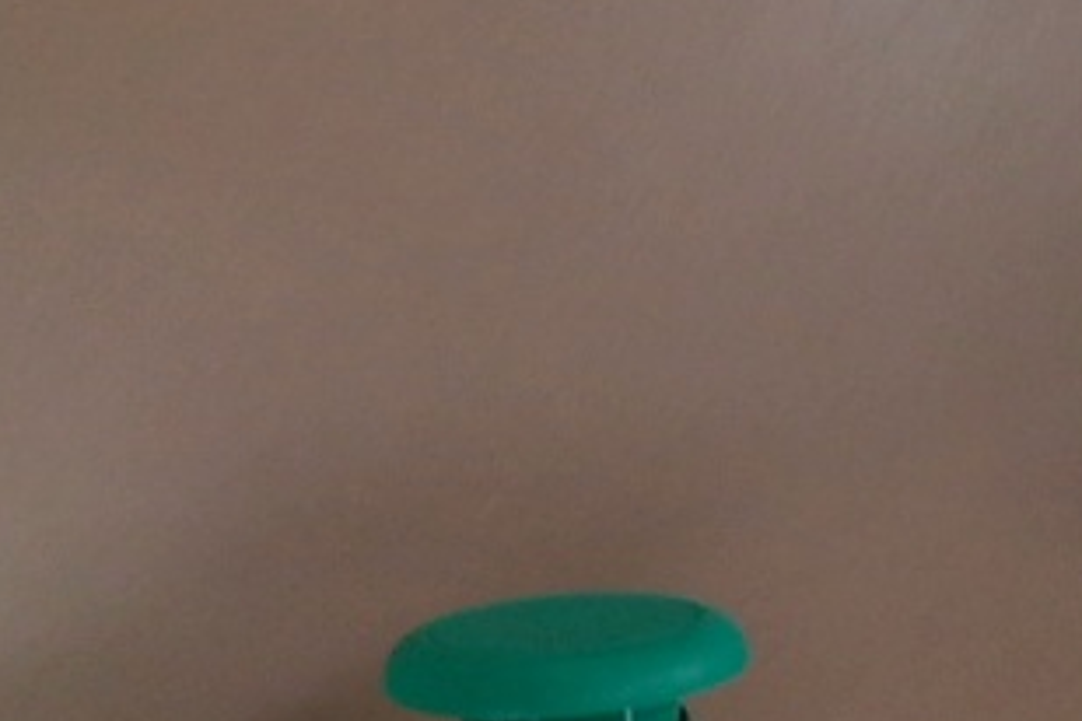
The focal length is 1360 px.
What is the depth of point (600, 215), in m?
0.356
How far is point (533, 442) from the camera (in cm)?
36.3
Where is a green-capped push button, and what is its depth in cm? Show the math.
Location: (565, 684)
Opposite edges: (394, 698), (736, 672)
Apparent span = √((736 - 394)² + (698 - 672)²) = 343 px
Actual span ≈ 3.6 cm
Depth = focal length · actual span / apparent span = 1360 · 3.6 / 343 = 14.3 cm
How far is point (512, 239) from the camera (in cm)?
35.6
